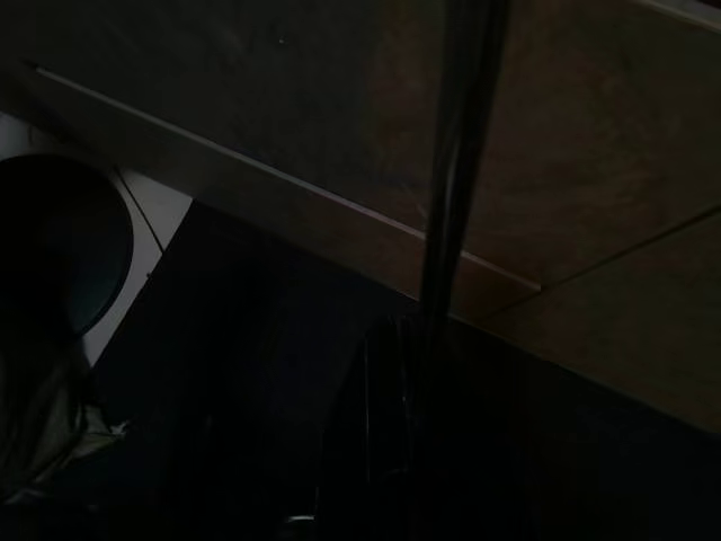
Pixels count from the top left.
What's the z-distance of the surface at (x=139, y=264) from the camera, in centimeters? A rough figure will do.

72 centimeters or so.

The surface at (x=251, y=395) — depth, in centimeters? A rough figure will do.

That's 66 centimeters.

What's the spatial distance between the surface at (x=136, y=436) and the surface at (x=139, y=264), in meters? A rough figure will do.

approx 0.26 meters

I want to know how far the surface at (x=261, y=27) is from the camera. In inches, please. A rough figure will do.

The camera is 8 inches from the surface at (x=261, y=27).

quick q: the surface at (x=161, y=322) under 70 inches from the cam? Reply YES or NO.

YES.

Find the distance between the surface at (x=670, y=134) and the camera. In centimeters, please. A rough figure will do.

The surface at (x=670, y=134) sits about 17 centimeters away.

